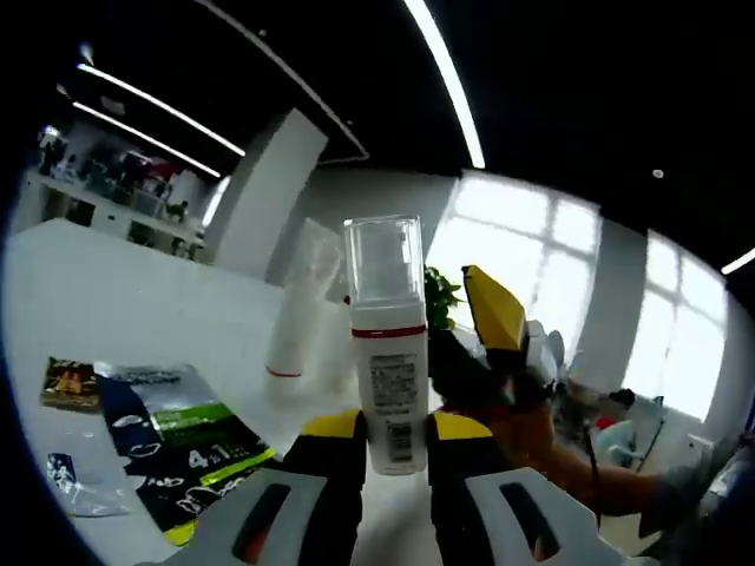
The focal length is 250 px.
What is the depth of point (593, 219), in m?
1.95
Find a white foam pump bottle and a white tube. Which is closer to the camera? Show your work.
White foam pump bottle: at (387, 354), depth: about 9.0 cm
White tube: at (297, 309), depth: about 22.8 cm
Depths: 9.0 < 22.8
Answer: white foam pump bottle
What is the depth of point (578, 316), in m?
1.92
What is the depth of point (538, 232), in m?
2.24
